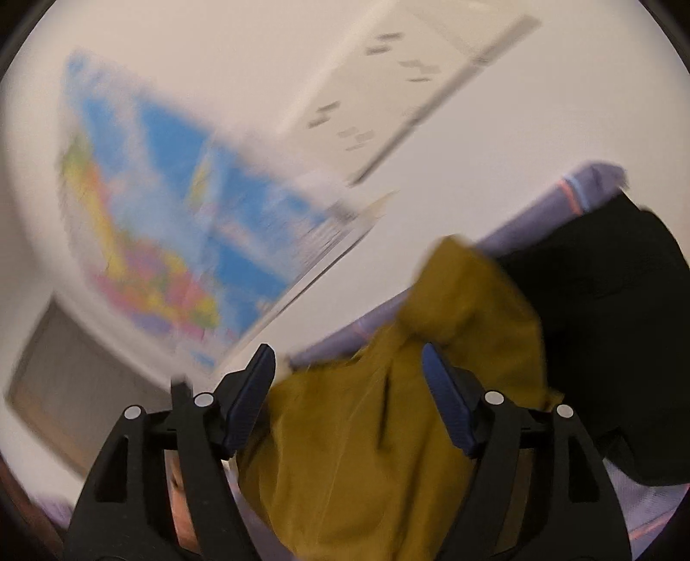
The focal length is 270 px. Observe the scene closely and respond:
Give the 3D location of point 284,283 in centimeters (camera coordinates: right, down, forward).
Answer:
(-9.7, 0.2, 40.5)

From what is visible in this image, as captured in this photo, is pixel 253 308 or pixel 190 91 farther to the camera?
pixel 253 308

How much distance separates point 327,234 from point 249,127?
0.161 metres

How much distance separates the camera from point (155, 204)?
0.310 m

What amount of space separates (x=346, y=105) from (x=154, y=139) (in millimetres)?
249

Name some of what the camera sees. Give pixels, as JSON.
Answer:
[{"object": "black garment", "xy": [604, 324]}]

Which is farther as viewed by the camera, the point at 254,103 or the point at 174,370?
the point at 174,370

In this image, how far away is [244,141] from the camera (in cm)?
24.1

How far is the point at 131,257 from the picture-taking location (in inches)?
16.27

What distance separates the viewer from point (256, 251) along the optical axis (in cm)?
35.9

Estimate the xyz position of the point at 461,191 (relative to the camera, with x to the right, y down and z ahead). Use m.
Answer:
(0.125, -0.100, 0.260)

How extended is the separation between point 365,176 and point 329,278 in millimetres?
169

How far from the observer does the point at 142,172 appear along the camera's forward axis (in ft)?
0.891

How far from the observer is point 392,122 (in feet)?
0.707

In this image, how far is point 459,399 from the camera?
0.254 ft

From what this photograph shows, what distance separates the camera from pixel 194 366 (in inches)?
31.43

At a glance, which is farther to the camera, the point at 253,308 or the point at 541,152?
the point at 253,308

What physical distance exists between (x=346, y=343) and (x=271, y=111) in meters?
0.386
